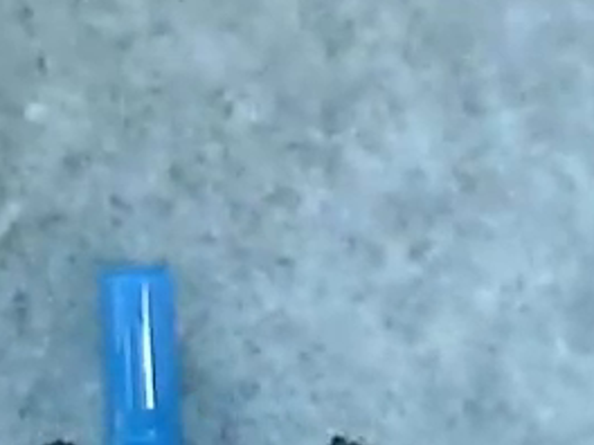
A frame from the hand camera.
the spot at (x=34, y=14) depth - 12.8 cm.
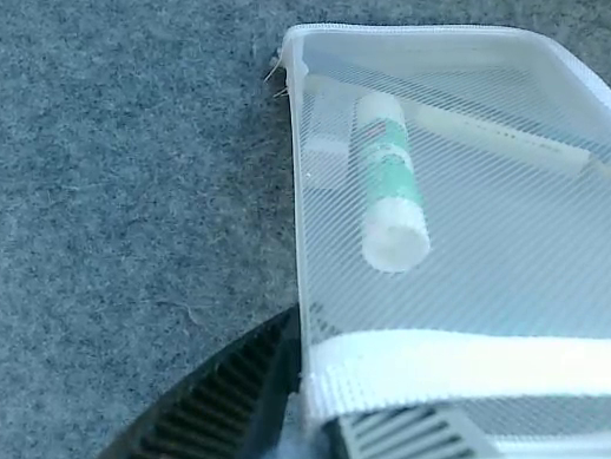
the spot at (x=335, y=368) depth - 10.4 cm.
